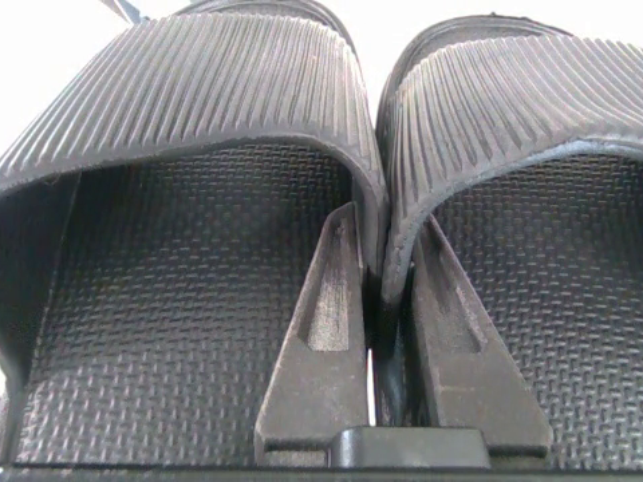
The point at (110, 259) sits 5.5 inches from the camera.
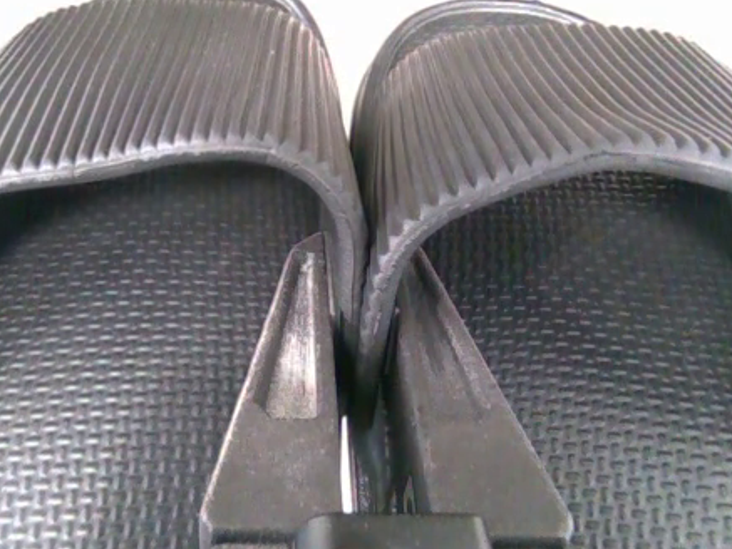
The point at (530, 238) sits 5.8 inches from the camera.
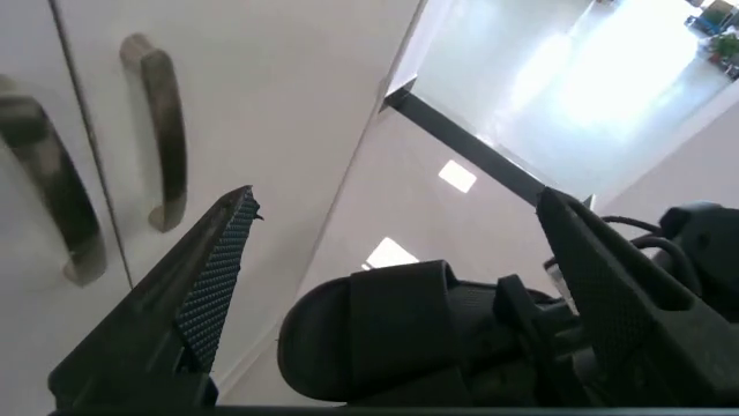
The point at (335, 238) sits 36.1 inches from the camera.
